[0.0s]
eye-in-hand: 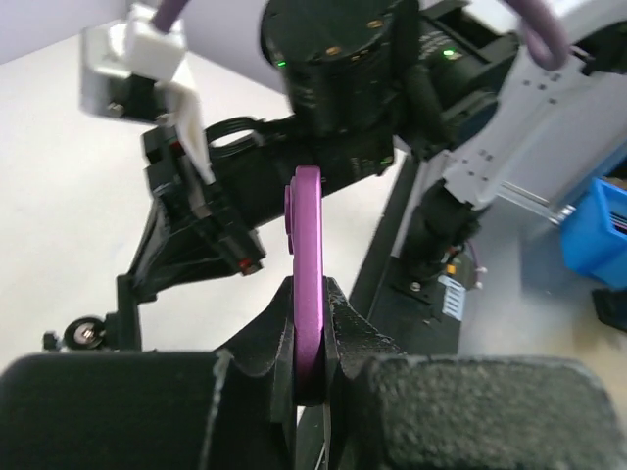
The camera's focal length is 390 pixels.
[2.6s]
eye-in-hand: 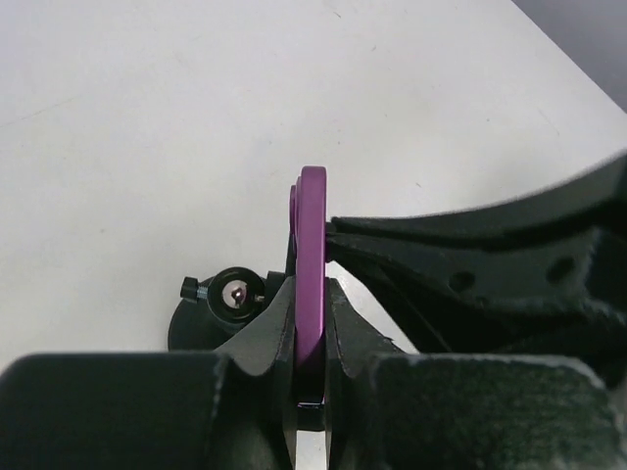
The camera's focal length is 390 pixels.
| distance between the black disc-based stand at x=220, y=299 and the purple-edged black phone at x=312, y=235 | 14 centimetres. |
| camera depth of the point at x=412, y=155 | 43 centimetres. |
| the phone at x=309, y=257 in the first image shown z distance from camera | 11 centimetres. |
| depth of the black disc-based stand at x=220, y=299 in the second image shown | 23 centimetres. |
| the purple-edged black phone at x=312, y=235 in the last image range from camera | 11 centimetres. |
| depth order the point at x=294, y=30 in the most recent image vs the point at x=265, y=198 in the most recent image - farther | The point at x=294, y=30 in the most recent image. |
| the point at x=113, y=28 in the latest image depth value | 40 centimetres. |
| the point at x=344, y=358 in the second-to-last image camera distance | 7 centimetres. |
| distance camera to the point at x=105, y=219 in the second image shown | 34 centimetres. |
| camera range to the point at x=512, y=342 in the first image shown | 58 centimetres. |
